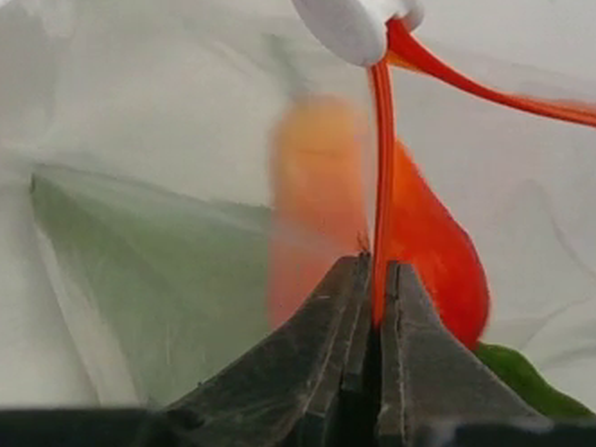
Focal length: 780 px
Roughly how far is the point at <169, 140> from the point at <13, 352> in the actual scene? I need it in cm.
11.9 cm
Roughly how far is the point at <471, 157> from the point at <521, 6> in the actual scene? I need it in cm.
12.9 cm
Roughly how far is the point at <571, 17> from the point at <106, 304> in the actual scene? I need it in cm.
39.4 cm
Camera-to-point at <521, 6> range? I need it in cm.
52.9 cm
